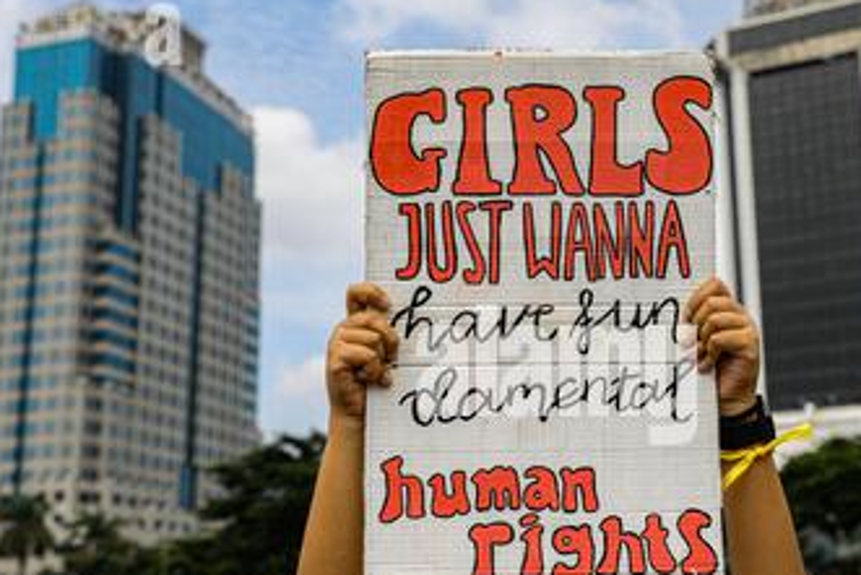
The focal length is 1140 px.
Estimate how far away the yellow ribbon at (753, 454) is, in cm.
170.9
